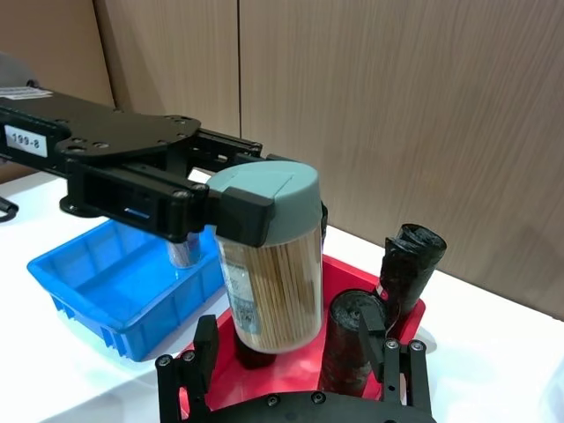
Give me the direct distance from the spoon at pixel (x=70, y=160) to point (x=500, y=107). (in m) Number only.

not in view

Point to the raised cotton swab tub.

(x=270, y=265)

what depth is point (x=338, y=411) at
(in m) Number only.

0.106

